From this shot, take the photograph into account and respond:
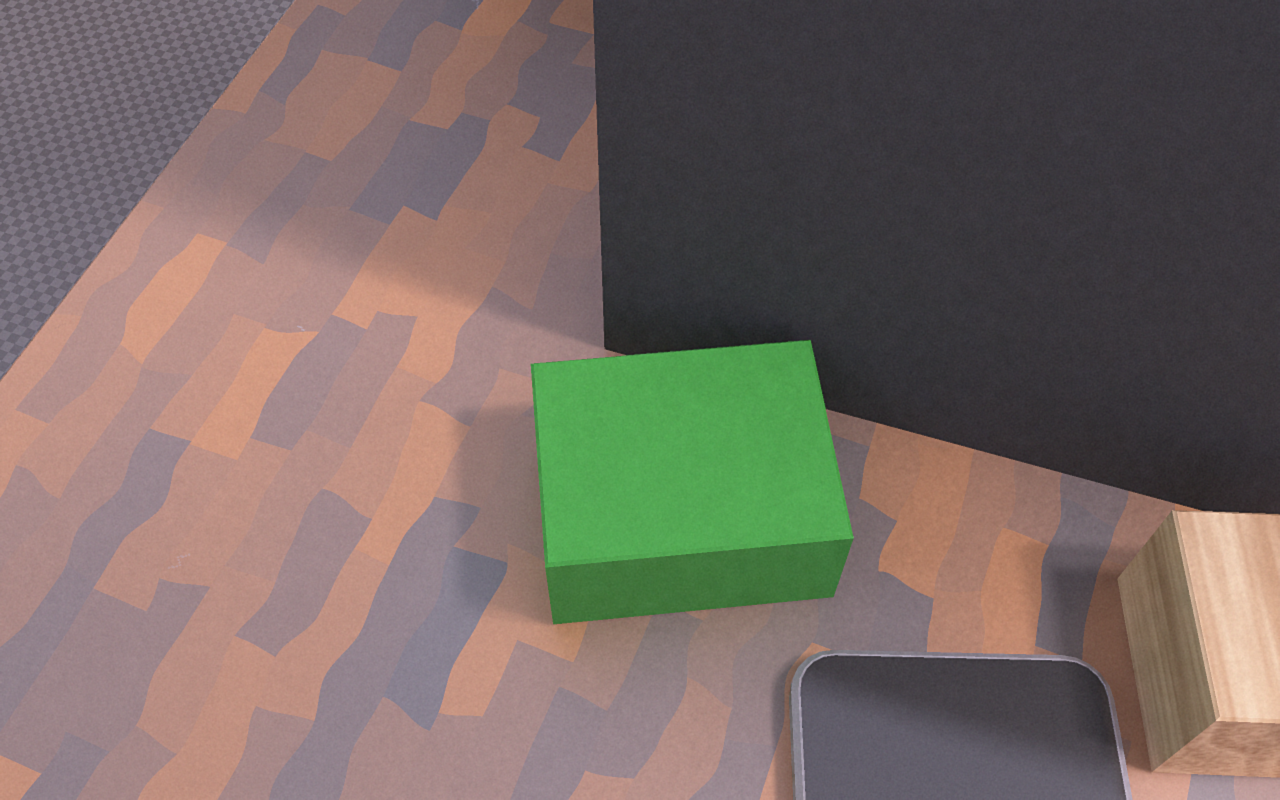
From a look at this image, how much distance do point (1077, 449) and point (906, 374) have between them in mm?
49

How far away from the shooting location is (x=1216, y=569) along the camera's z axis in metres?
0.275

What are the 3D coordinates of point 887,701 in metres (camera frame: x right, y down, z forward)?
(0.058, 0.070, 0.291)

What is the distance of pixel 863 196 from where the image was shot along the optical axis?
271mm

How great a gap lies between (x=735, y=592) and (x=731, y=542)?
25mm

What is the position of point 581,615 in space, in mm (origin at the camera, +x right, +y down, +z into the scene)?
(-14, 53, 305)

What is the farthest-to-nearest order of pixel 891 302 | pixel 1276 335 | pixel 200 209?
pixel 200 209, pixel 891 302, pixel 1276 335

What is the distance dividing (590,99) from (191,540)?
18.7 centimetres

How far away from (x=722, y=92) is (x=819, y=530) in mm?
100

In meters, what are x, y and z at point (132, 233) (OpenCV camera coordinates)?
(-0.152, -0.050, 0.375)

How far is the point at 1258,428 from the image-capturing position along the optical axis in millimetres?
293

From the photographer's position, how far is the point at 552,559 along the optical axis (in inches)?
11.03

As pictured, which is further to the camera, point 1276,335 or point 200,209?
point 200,209

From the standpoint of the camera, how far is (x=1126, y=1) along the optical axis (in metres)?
0.213

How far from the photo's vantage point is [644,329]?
339mm

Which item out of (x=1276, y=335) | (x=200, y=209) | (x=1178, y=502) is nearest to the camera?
(x=1276, y=335)

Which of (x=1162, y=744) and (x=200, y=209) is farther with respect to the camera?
(x=200, y=209)

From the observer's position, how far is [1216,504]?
1.059 feet

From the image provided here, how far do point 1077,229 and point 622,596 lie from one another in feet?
0.431

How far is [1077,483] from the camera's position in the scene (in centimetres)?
33.1

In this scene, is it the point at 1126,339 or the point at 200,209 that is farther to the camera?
the point at 200,209

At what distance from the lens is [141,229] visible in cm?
37.6

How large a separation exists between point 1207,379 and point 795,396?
9.3cm
